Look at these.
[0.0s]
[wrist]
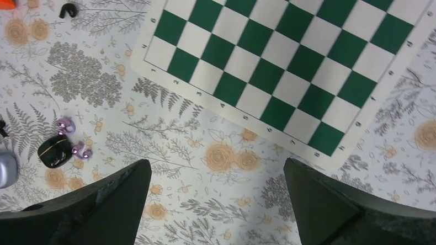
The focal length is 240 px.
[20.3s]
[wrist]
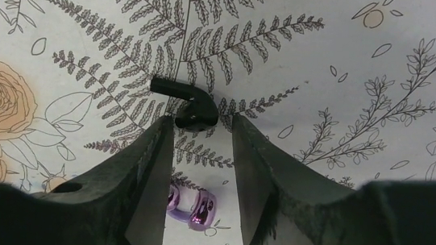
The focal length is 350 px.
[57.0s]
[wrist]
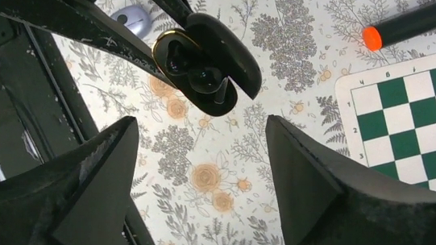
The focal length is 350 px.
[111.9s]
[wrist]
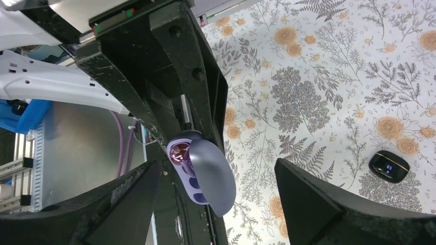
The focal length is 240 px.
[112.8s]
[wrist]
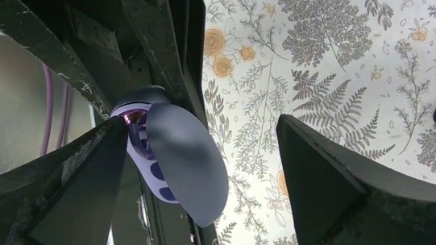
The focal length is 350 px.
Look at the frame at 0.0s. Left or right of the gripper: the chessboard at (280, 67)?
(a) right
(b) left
a
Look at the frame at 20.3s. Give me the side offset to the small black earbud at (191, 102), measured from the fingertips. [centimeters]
left: 0.4 centimeters
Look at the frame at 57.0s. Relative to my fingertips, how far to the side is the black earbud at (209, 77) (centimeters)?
right: 0.4 centimeters
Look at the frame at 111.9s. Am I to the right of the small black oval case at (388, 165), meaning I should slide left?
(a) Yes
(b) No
b
